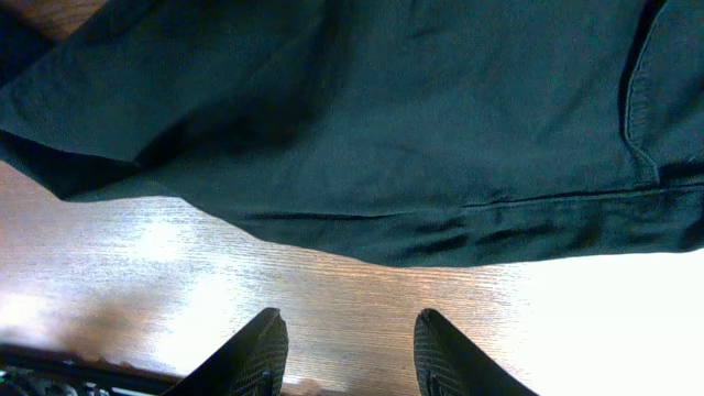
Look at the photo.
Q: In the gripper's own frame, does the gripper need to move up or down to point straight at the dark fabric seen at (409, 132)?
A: Shift up.
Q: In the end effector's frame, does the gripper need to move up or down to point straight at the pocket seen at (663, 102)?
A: You'd move up.
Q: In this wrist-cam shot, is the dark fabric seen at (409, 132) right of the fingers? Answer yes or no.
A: Yes.
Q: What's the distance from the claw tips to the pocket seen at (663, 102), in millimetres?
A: About 190 mm.
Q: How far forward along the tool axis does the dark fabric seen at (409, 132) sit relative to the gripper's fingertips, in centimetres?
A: Around 11.7 cm forward.
